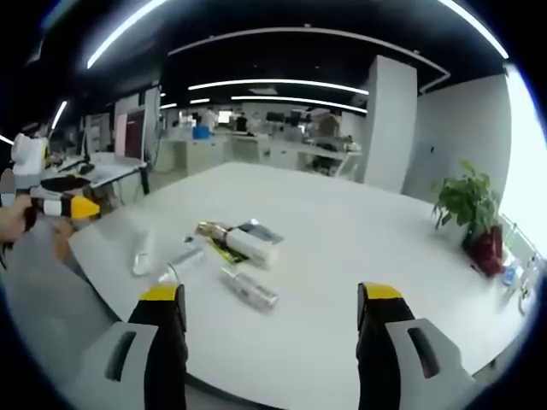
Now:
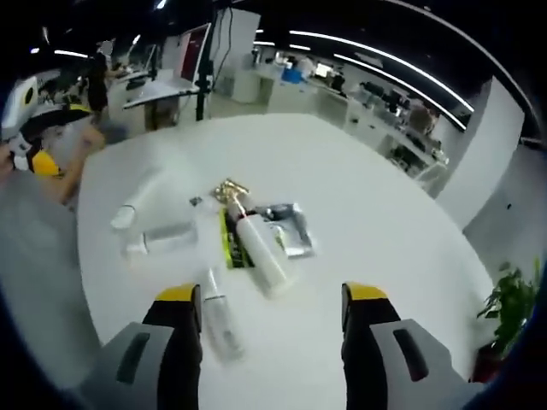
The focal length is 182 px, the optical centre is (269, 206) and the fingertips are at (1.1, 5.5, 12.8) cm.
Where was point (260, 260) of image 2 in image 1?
[251, 249]
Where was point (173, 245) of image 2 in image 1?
[194, 263]
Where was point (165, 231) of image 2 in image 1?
[181, 258]
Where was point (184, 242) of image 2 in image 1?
[198, 260]
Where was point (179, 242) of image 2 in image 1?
[196, 260]
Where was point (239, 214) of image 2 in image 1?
[224, 233]
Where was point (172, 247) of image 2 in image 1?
[191, 266]
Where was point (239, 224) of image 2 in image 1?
[227, 238]
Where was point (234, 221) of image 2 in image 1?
[222, 240]
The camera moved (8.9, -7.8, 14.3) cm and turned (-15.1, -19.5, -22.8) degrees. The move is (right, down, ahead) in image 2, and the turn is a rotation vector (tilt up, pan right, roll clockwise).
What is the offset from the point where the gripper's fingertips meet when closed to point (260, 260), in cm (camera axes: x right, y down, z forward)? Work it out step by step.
Match in image 1: (251, 249)
Lens distortion: small
With the camera's turn undone = (251, 249) rotated by (15.1, 19.5, 22.8) degrees = (306, 203)
Shift in y = 203 - 260 = -57 px
Pixels from centre = 203 - 206 = -3 px
Depth = (focal length * move down - pixels from centre * move ahead) / shift = (182 * (-7.8) - (-3) * 14.3) / (-57) = (-1419.6 - (-42.9)) / (-57) = -1376.7 / (-57) = 24.2 cm
Right of the camera ~ -1.3 cm
Down from the camera ~ 7.4 cm
From the fingertips = (right, down, depth) - fingertips = (-1.3, 7.4, 24.2) - (1.1, 5.5, 12.8) = (-2.4, 1.9, 11.4) cm
Between the fingers? no
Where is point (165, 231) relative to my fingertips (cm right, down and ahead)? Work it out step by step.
Match in image 1: (181, 258)
Lens distortion: significant, but it mostly cancels in the depth
With the camera's turn undone = (181, 258) rotated by (15.1, 19.5, 22.8) degrees = (246, 185)
Shift in x = 246 - 165 = 81 px
Pixels from centre = 246 - 269 = -23 px
Depth = (focal length * move right - pixels from centre * move ahead) / shift = (182 * 8.9 - (-23) * 14.3) / 81 = (1619.8 - (-328.9)) / 81 = 1948.7 / 81 = 24.1 cm
Right of the camera ~ -15.8 cm
Down from the camera ~ 3.7 cm
From the fingertips = (right, down, depth) - fingertips = (-15.8, 3.7, 24.1) - (1.1, 5.5, 12.8) = (-16.9, -1.8, 11.3) cm
Between the fingers? no
